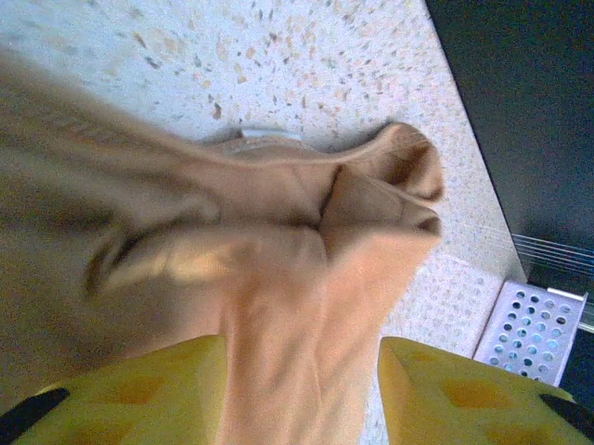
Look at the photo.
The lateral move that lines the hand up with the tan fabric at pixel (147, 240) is 0.04 meters to the left.
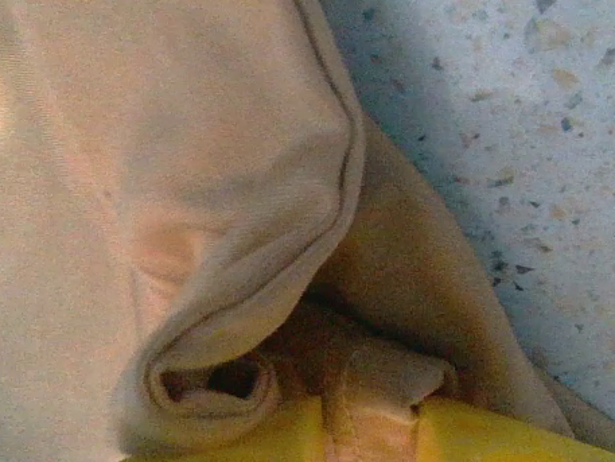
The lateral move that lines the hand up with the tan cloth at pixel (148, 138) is 0.04 meters to the left.
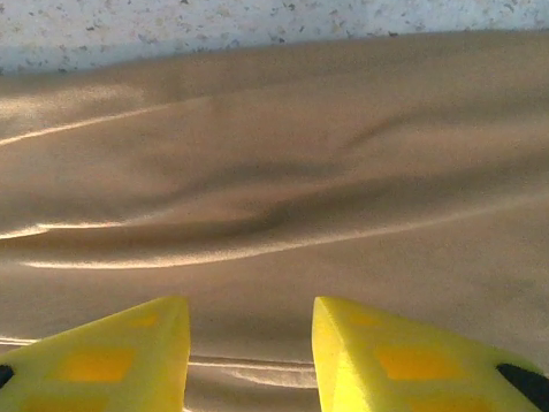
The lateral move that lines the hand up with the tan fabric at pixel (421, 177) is 0.06 meters to the right.
